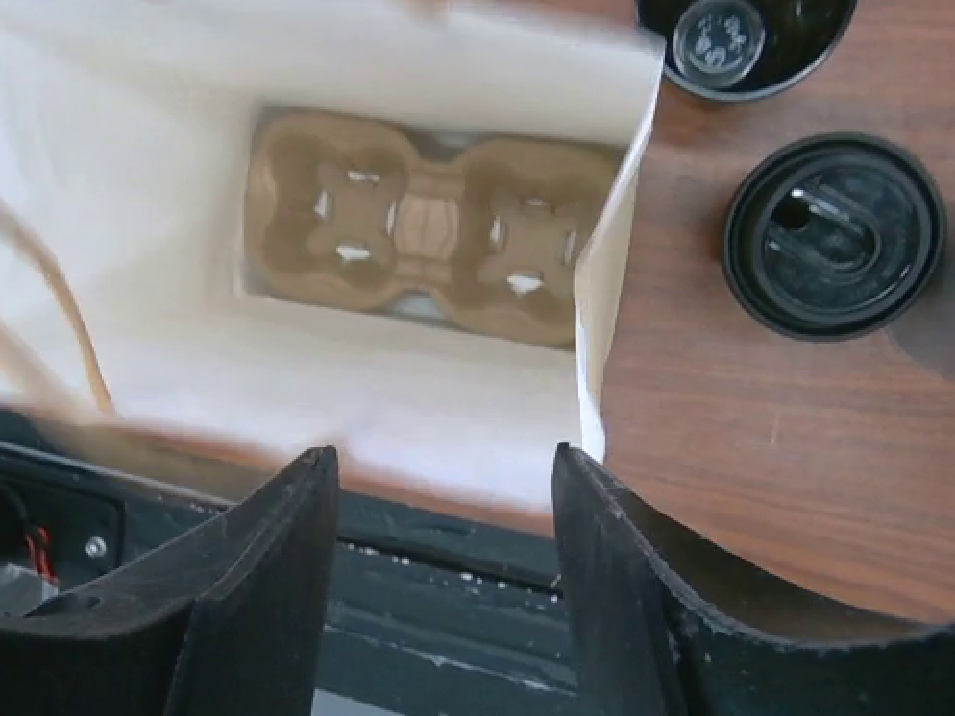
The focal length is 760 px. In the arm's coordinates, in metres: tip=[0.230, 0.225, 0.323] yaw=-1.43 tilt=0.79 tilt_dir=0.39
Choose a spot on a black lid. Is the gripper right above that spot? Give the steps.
Black lid: at (838, 223)
Going straight down, the gripper lands at: (573, 341)
Offset right in the image ≈ 0.118 m
Offset up in the image ≈ 0.060 m
Image right, in the arm's axes = (cos(yaw), sin(yaw)) = (cos(-1.43), sin(-1.43)) = (0.140, -0.990)
Image up, in the arm's axes = (-sin(yaw), cos(yaw)) = (0.990, 0.140)
Move = offset right × image right + offset up × image up = 0.118 × (0.140, -0.990) + 0.060 × (0.990, 0.140) = (0.076, -0.108) m
Goal = tip + move = (0.230, 0.225) + (0.076, -0.108) = (0.306, 0.117) m
Distance to move = √(0.076² + (-0.108)²) = 0.132 m
Lined up (within 0.02 m)? 0.132 ≥ 0.02, so no
